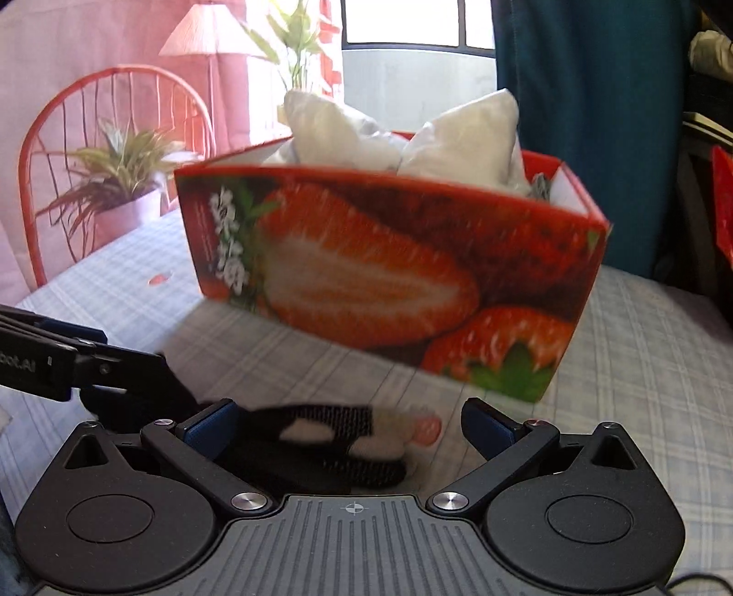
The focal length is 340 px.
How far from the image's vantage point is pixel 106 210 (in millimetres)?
454

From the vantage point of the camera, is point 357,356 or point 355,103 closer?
point 357,356

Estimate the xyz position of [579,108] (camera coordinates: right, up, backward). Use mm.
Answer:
(302, 278, -309)

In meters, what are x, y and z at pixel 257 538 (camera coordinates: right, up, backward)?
(-0.015, -0.036, -0.047)

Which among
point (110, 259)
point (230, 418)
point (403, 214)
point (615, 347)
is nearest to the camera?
point (230, 418)

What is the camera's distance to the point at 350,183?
6.93 inches

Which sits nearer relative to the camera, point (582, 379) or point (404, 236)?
point (404, 236)

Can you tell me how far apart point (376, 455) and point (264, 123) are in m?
0.787

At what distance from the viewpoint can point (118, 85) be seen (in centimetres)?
36.7

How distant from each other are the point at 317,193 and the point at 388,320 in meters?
0.091

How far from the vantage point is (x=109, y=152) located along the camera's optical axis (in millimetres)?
416

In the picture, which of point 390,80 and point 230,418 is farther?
point 390,80

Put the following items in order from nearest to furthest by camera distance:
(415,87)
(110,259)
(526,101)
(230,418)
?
(230,418)
(526,101)
(110,259)
(415,87)

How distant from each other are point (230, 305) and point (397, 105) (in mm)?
1876

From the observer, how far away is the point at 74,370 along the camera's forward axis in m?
0.107

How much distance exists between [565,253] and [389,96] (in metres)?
1.962

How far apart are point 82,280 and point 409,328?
441 mm

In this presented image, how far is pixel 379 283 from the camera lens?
0.205 meters

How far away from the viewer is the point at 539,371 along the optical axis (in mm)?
185

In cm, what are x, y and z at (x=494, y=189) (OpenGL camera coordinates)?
(11.5, 10.4, -24.2)

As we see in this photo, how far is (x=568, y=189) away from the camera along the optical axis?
215mm

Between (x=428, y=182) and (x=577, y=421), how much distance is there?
0.595 ft

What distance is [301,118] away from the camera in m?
0.289
